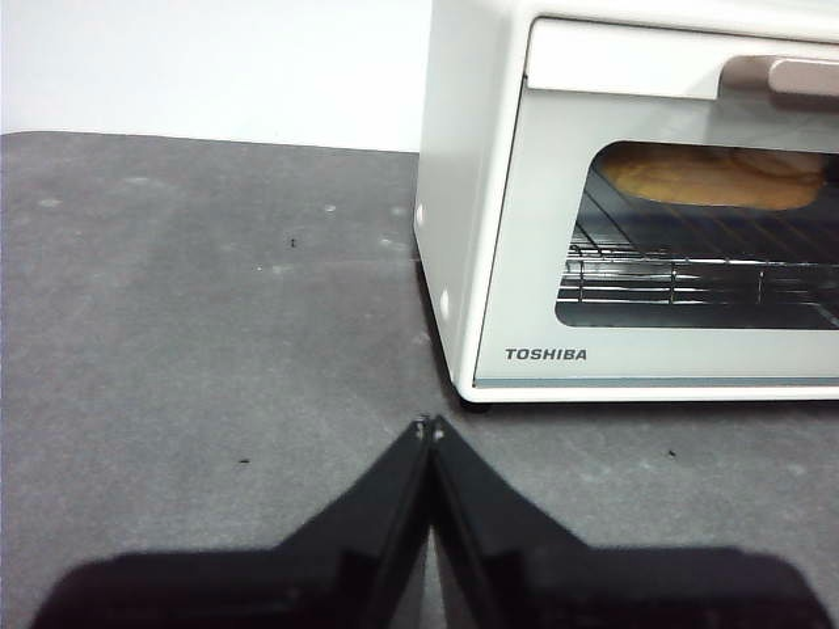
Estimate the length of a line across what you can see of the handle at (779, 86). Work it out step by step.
Actual size ≈ 1.7 cm
Edges: (778, 104), (781, 56)
Apparent size = √((781 - 778)² + (104 - 56)²) = 48 px
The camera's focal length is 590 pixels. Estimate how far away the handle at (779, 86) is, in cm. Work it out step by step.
Depth = focal length × actual size / apparent size = 590 × 1.7 / 48 = 20.9 cm
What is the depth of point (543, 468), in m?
0.296
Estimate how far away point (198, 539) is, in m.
0.245
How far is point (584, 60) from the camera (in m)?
0.213
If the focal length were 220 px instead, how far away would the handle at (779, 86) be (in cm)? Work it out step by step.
Depth = focal length × actual size / apparent size = 220 × 1.7 / 48 = 7.8 cm
